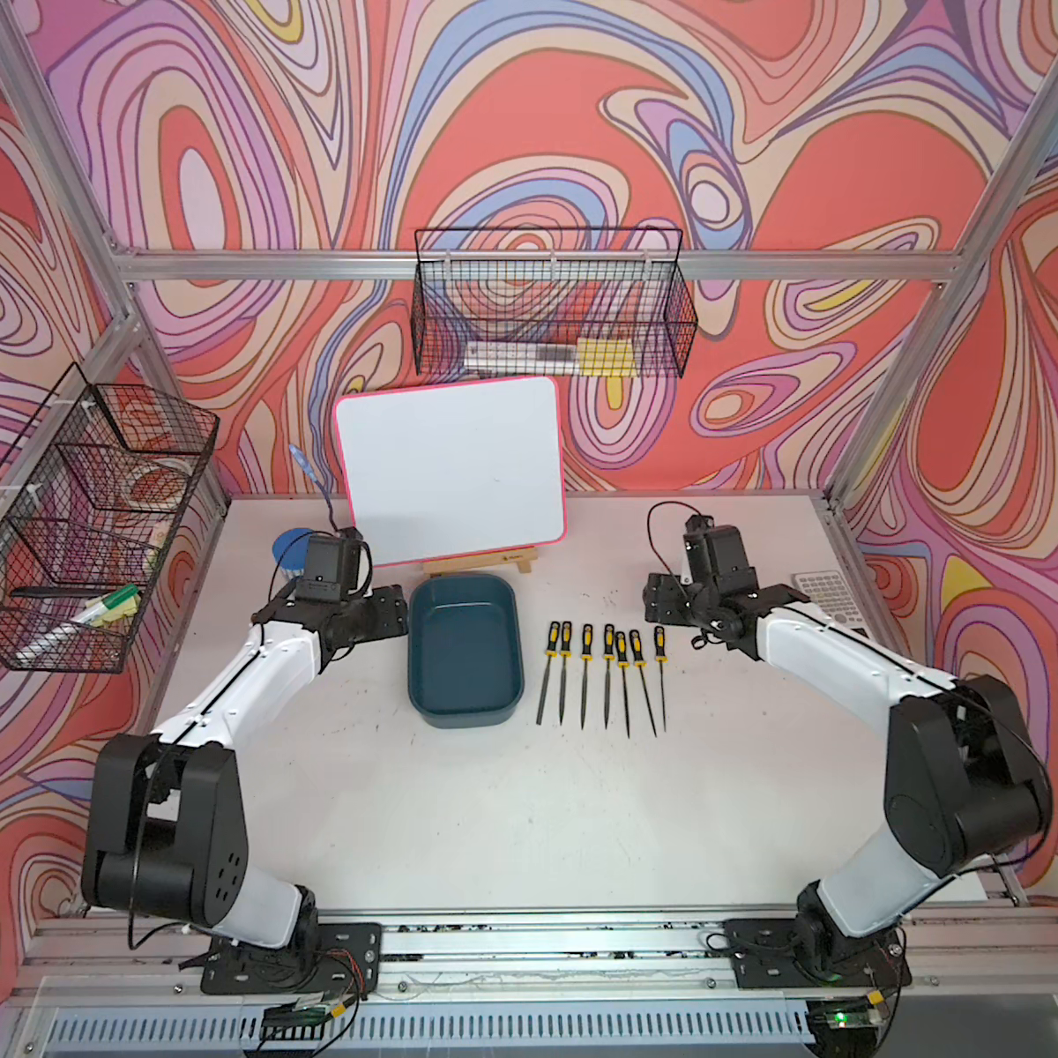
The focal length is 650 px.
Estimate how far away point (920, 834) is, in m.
0.48
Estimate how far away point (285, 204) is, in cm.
86.8
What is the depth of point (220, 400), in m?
1.10
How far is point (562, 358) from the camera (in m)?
0.83
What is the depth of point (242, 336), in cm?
101.0
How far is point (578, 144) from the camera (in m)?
0.82
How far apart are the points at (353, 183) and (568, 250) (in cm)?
30.3
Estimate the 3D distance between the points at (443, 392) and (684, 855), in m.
0.73
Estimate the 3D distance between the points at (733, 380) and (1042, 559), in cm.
50.0
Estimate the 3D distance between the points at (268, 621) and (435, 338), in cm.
58.2
